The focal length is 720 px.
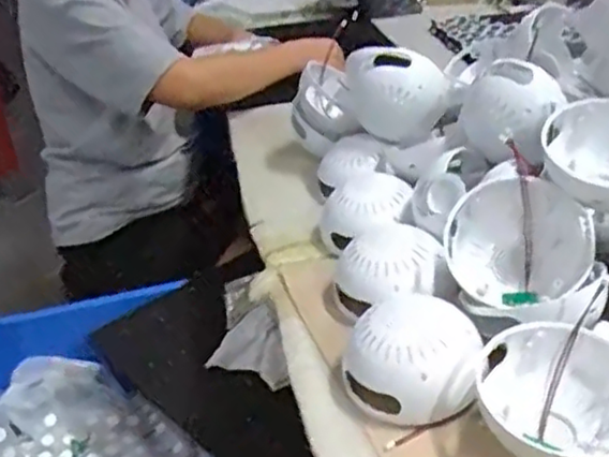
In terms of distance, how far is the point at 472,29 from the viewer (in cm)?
128.9

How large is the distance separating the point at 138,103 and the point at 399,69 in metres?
0.458

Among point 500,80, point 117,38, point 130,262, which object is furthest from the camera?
point 130,262

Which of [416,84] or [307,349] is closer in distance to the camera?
[307,349]

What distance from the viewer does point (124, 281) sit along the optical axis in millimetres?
1232

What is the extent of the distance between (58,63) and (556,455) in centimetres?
75.9

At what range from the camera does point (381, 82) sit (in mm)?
765

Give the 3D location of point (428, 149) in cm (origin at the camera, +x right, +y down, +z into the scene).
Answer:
(12.8, -8.2, 74.7)

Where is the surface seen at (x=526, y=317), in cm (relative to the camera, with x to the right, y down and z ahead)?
(16.7, 6.6, 54.2)

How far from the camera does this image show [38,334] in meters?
1.042

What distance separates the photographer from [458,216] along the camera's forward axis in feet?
2.019

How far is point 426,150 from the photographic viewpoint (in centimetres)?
74.8

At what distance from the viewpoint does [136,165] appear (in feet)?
3.823

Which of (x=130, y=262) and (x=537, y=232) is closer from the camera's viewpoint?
(x=537, y=232)

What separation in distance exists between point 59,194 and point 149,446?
0.409 meters

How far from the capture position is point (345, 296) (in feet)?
2.154

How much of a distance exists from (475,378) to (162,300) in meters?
0.654

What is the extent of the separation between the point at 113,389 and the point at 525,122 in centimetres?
71.9

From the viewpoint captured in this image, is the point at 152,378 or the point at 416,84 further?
the point at 152,378

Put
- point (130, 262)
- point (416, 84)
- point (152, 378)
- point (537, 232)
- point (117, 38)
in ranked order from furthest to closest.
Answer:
point (130, 262)
point (152, 378)
point (117, 38)
point (416, 84)
point (537, 232)

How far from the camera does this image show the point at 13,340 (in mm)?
1021

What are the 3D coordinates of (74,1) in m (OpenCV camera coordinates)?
(-0.275, -0.271, 0.850)

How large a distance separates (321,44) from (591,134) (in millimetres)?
468
